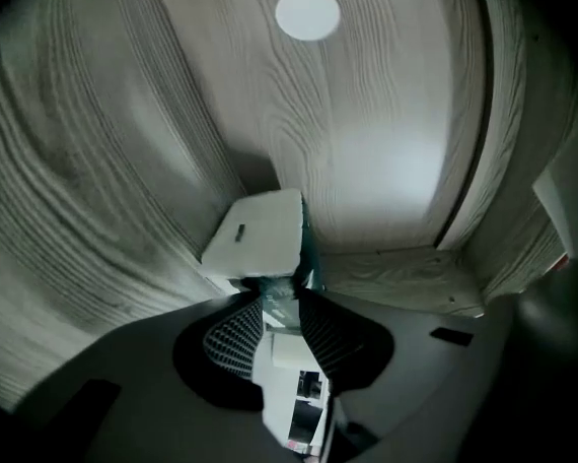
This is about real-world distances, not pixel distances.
The segment joining the point at 206,241 and the point at 399,254 has a length of 26.7 cm.
Between the point at 206,241 and the point at 165,224, the lens is nearest to the point at 165,224.
Comparing how far the point at 154,303 and the point at 225,207 are from the camera, the nearer is the point at 154,303.
Looking through the camera, the point at 399,254 is about 21.9 cm away.
Along the camera's viewing axis, the point at 217,222 is 13.3 cm out.
From the point at 154,303 to the point at 262,278 it is 7.4 cm.
